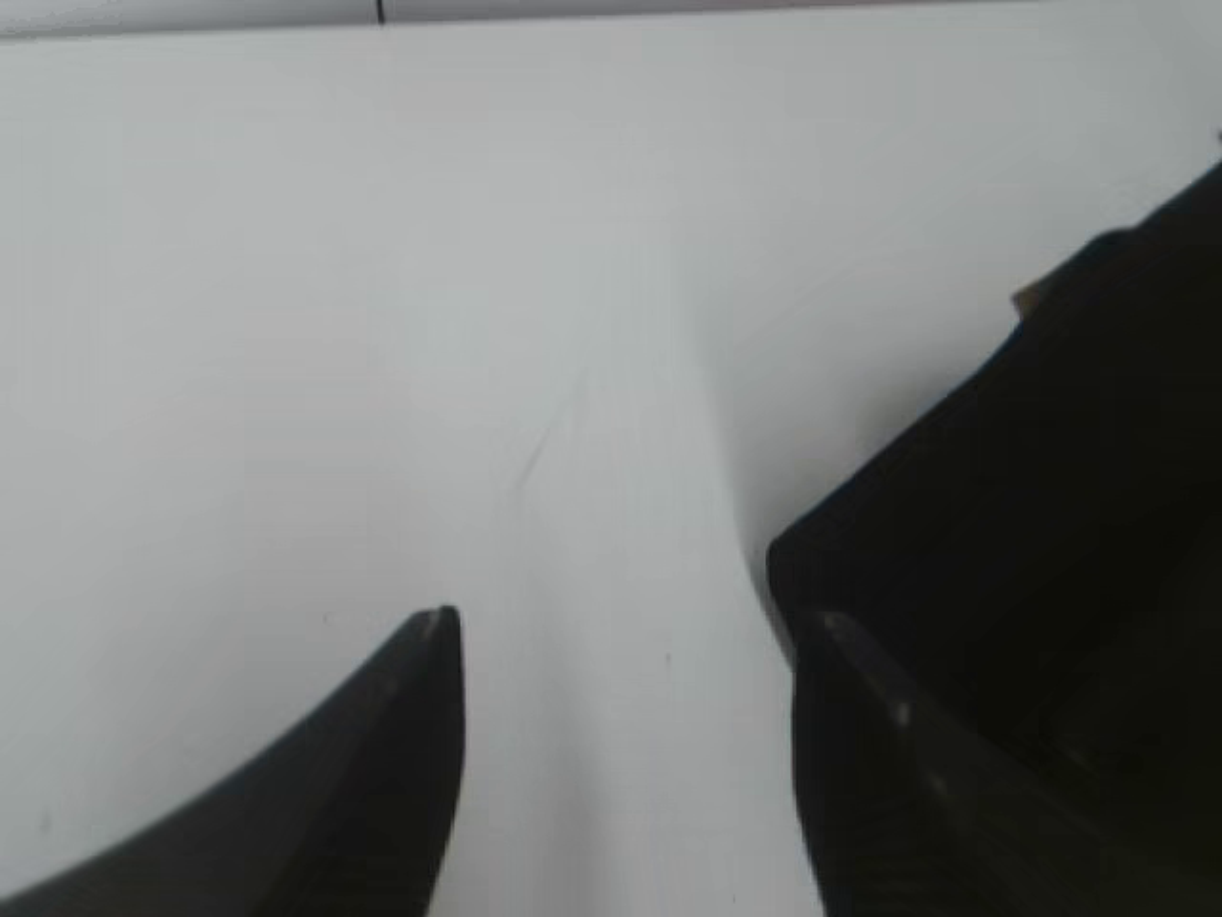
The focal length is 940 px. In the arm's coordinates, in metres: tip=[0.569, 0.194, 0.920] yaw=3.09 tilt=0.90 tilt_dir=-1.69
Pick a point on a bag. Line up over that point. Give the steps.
Bag: at (1070, 497)
Spot straight below the gripper: (575, 841)
Offset right in the image ≈ 0.083 m
Offset up in the image ≈ 0.046 m
Image right, in the arm's axes = (cos(yaw), sin(yaw)) = (cos(3.09), sin(3.09)) = (-0.999, 0.052)
Image up, in the arm's axes = (-sin(yaw), cos(yaw)) = (-0.052, -0.999)
Move = offset right × image right + offset up × image up = 0.083 × (-0.999, 0.052) + 0.046 × (-0.052, -0.999) = (-0.085, -0.042) m
Target = tip + move = (0.569, 0.194) + (-0.085, -0.042) = (0.484, 0.152) m
Length of the move = √((-0.085)² + (-0.042)²) = 0.095 m
Lined up already (within 0.02 m)? 0.095 ≥ 0.02, so no
